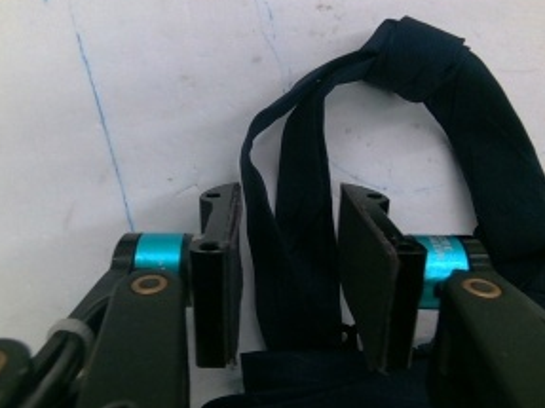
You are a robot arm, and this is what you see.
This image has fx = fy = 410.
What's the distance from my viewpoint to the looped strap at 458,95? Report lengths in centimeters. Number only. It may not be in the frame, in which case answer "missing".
10.9
